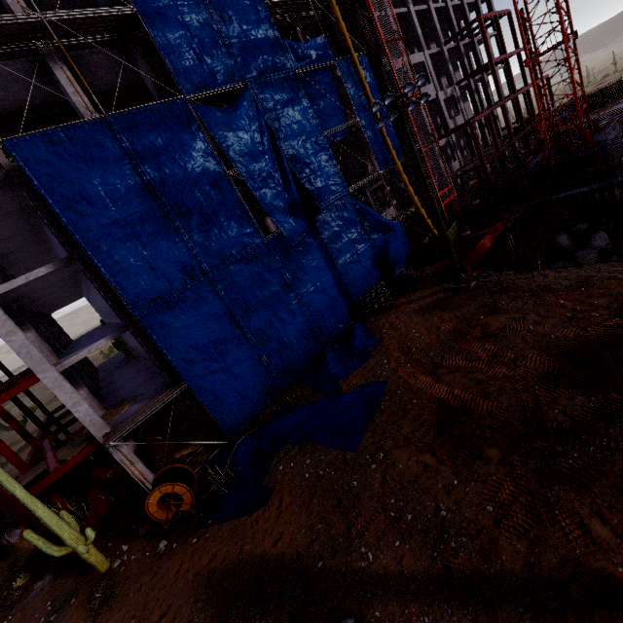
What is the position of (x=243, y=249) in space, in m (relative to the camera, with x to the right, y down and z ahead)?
(-3.77, -3.44, 17.36)

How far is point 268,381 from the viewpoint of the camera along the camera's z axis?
18016 mm

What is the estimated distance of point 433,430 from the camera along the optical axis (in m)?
11.0

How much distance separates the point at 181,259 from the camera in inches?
607

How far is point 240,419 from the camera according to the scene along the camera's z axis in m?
17.0

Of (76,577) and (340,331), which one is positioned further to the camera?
(340,331)

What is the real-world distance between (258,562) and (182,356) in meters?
9.18

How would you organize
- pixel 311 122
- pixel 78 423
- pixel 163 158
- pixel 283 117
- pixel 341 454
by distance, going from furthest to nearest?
pixel 78 423 > pixel 311 122 > pixel 283 117 > pixel 163 158 > pixel 341 454

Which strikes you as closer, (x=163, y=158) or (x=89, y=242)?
(x=89, y=242)

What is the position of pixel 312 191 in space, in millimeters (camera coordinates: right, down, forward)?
(95, -7821, 20266)

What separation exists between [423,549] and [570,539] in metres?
3.25

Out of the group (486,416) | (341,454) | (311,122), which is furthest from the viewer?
(311,122)

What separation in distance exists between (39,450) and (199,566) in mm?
15313

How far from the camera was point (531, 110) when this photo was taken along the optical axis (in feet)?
123

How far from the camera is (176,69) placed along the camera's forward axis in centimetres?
1554

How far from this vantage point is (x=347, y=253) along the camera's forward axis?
21875mm

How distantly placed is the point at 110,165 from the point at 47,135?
2238mm

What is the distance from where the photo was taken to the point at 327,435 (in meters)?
13.3

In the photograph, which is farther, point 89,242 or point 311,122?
point 311,122

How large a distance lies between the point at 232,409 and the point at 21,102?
18.8 m

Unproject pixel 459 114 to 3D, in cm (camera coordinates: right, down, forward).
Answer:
(1677, -2227, 3519)

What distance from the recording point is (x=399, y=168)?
965 inches

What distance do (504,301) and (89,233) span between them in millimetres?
19543
